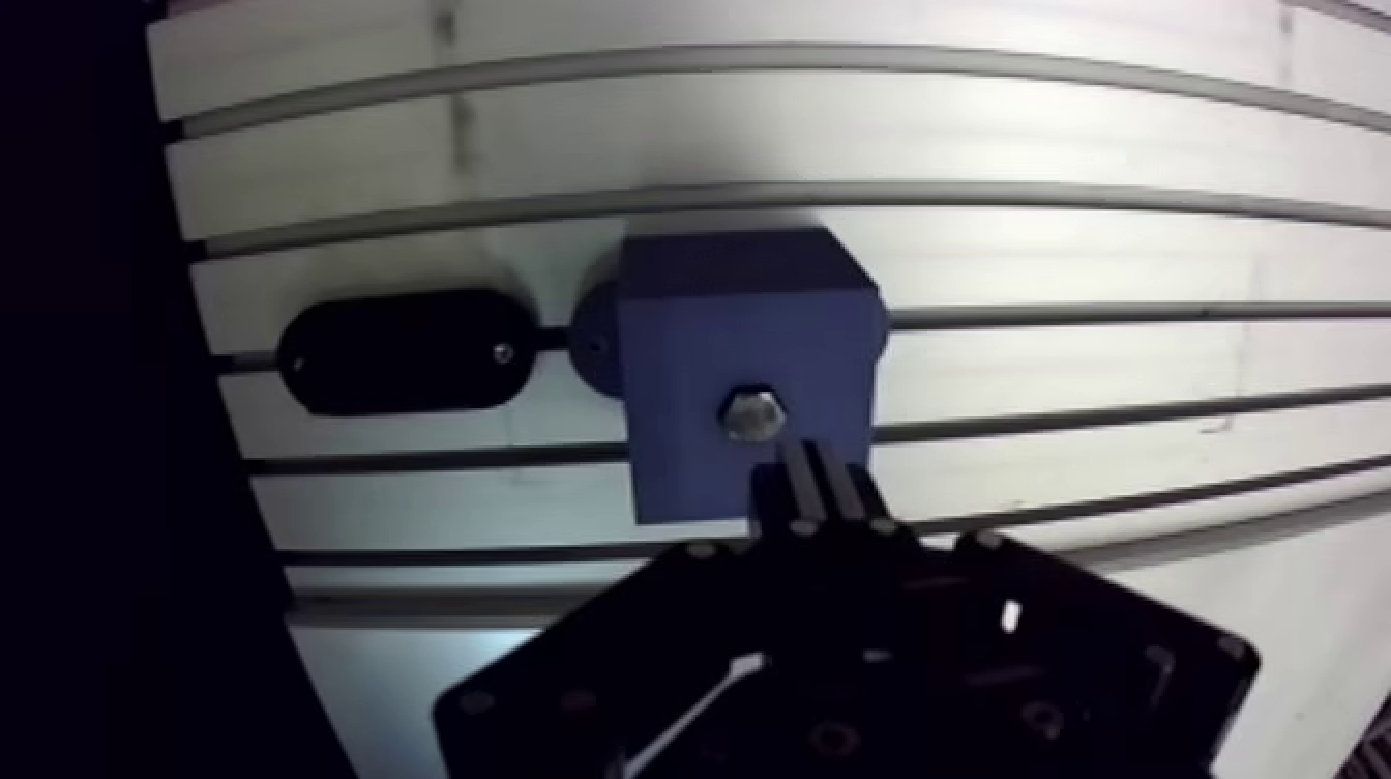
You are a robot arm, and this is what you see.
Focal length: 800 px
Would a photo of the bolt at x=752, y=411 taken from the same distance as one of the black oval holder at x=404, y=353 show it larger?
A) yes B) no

B

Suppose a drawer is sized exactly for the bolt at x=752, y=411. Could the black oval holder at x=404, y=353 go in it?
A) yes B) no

B

